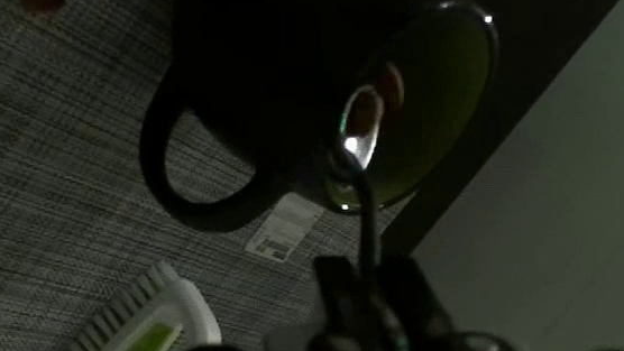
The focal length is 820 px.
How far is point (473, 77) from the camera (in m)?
0.304
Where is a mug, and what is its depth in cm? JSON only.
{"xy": [328, 24], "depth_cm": 27.0}
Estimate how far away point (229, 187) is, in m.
0.435
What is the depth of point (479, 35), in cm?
28.9
